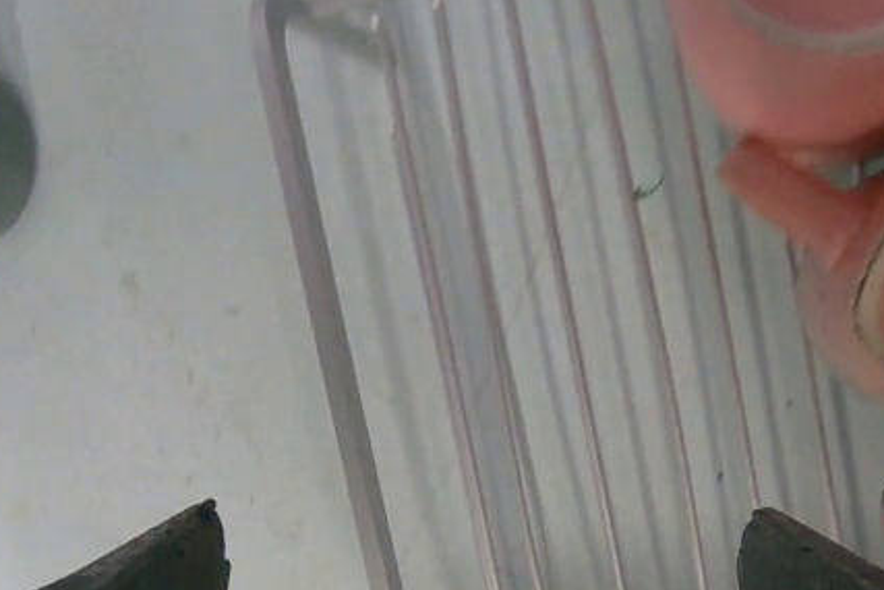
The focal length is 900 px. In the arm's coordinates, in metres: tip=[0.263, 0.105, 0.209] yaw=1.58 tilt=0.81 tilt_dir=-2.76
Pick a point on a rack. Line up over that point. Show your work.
Rack: pixel (557, 280)
Where the gripper would land: (674, 396)
Offset right in the picture ≈ -0.046 m
Offset up in the picture ≈ 0.042 m
Picture right, in the arm's axes = (cos(yaw), sin(yaw)) = (cos(1.58), sin(1.58)) = (-0.009, 1.000)
Picture up, in the arm's axes = (-sin(yaw), cos(yaw)) = (-1.000, -0.009)
Move = offset right × picture right + offset up × picture up = -0.046 × (-0.009, 1.000) + 0.042 × (-1.000, -0.009) = (-0.042, -0.046) m
Target = tip + move = (0.263, 0.105) + (-0.042, -0.046) = (0.221, 0.059) m
Length of the move = √((-0.042)² + (-0.046)²) = 0.062 m
Lined up to begin with (within 0.02 m)? 0.062 ≥ 0.02, so no
